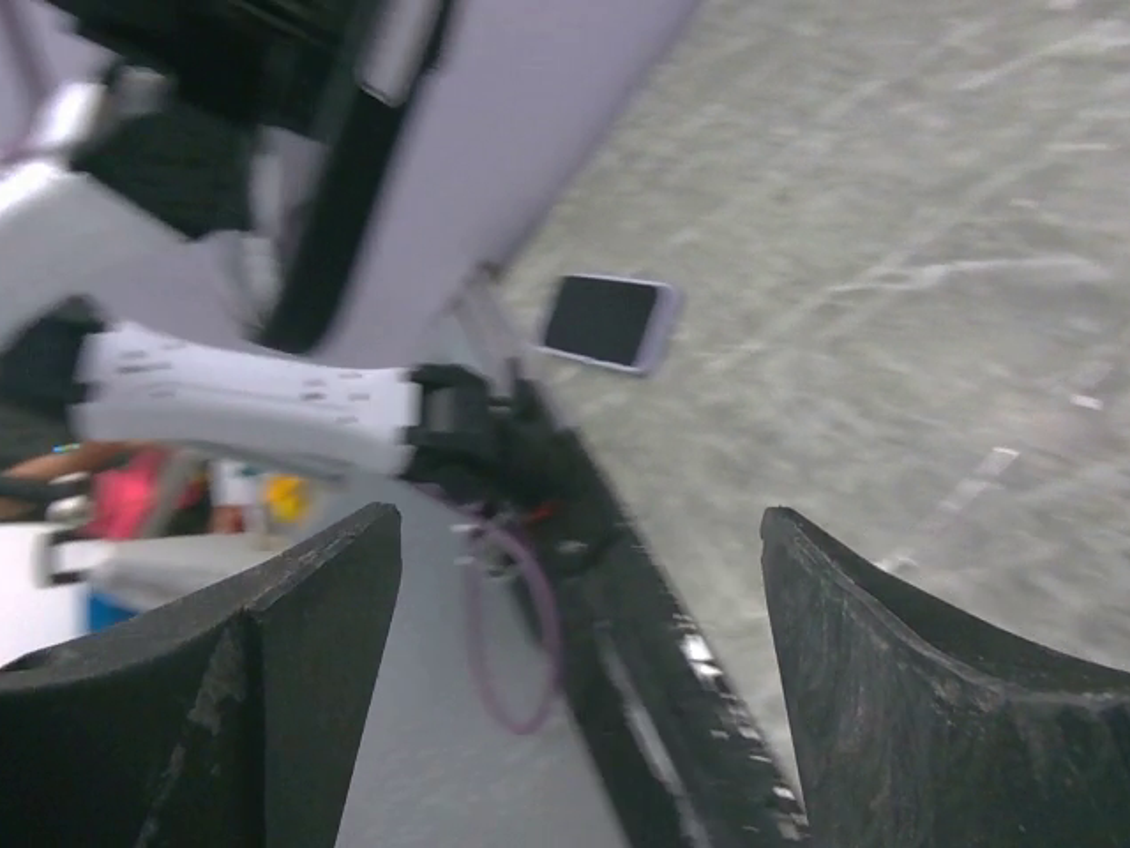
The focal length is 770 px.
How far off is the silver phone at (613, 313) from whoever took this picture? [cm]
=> 64.0 centimeters.
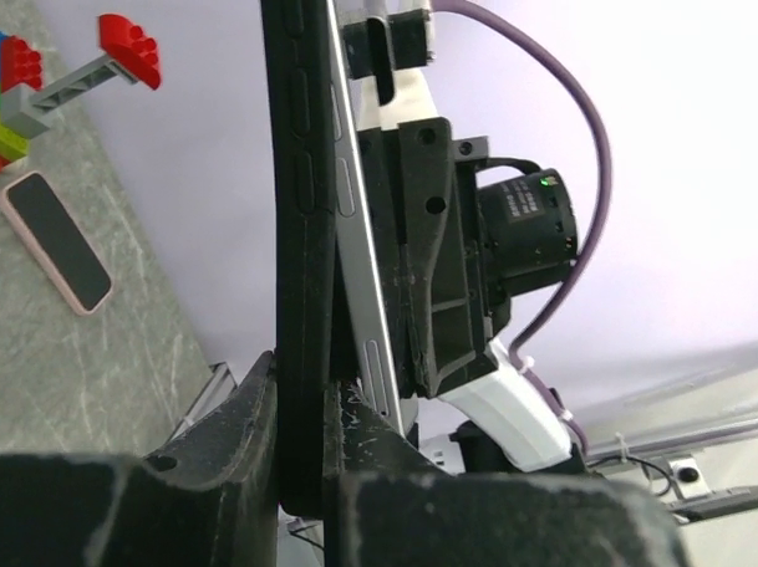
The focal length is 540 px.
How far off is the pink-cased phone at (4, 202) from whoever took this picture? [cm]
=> 50.7 centimeters.
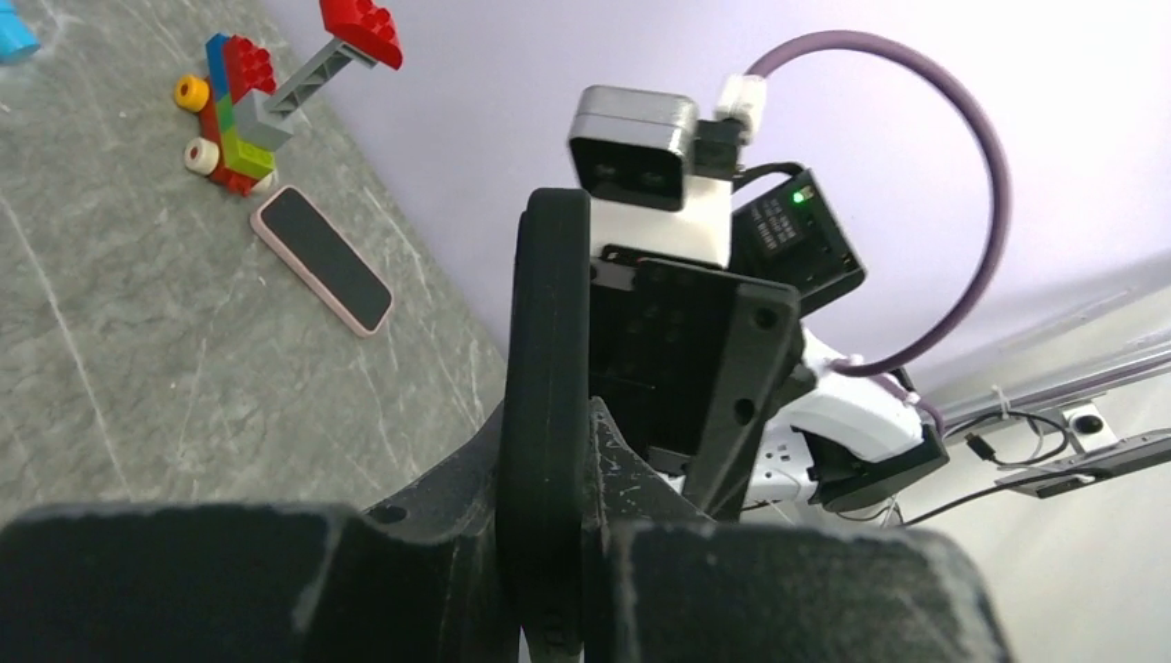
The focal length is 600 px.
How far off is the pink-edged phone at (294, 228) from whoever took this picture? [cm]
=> 54.1 centimeters.
